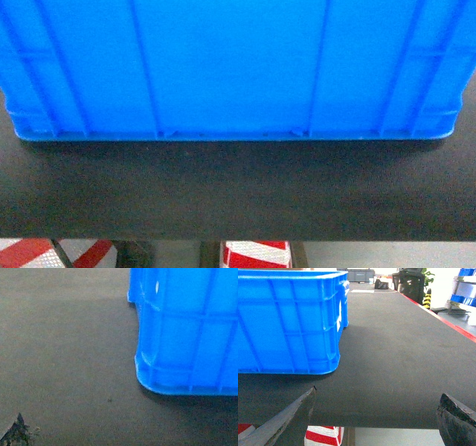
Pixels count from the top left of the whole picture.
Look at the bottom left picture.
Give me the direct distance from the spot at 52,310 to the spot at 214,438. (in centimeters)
37 centimeters.
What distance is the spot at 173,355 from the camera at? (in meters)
0.26 meters.
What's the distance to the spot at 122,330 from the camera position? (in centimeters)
42 centimeters.
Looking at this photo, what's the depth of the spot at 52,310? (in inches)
19 inches.
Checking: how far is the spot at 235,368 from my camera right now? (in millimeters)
262 millimeters.
